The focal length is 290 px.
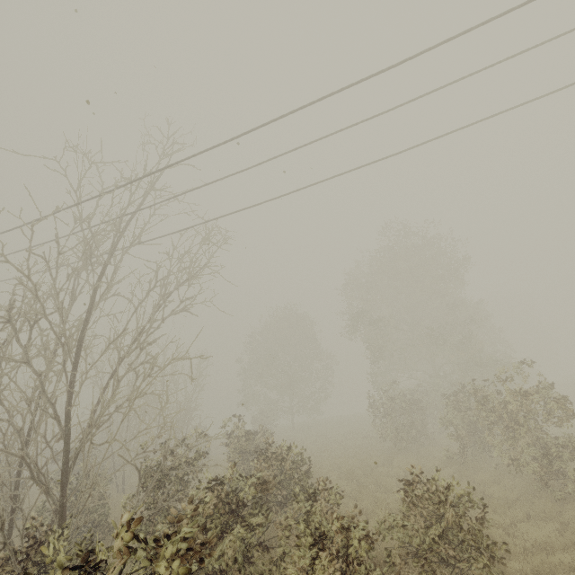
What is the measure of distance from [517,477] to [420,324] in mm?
17120

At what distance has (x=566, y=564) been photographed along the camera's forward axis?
612 centimetres

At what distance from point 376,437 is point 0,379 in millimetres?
21834

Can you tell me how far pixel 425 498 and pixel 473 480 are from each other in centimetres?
843

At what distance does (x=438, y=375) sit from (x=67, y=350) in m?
24.6

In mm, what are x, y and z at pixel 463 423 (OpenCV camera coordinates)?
(8711, 6750, 14258)

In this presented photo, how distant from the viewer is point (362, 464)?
15.8 meters

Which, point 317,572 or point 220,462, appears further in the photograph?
point 220,462

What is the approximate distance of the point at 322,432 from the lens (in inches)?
1159

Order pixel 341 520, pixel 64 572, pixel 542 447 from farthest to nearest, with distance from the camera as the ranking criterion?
pixel 542 447
pixel 341 520
pixel 64 572

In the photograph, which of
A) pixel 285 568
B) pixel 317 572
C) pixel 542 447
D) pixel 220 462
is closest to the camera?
pixel 317 572

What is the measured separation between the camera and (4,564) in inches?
206

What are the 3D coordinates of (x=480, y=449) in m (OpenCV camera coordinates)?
(9.26, 7.79, 13.81)

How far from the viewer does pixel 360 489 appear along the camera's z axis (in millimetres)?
12750

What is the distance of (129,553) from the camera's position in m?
3.12

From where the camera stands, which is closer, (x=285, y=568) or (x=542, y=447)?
(x=285, y=568)

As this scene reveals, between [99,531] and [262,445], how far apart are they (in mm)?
7403

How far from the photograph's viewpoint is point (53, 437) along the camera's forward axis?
308 inches

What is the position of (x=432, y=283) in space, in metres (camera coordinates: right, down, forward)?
(12.62, -0.35, 25.00)

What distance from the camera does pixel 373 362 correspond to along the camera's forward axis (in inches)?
933

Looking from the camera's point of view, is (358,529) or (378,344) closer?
(358,529)
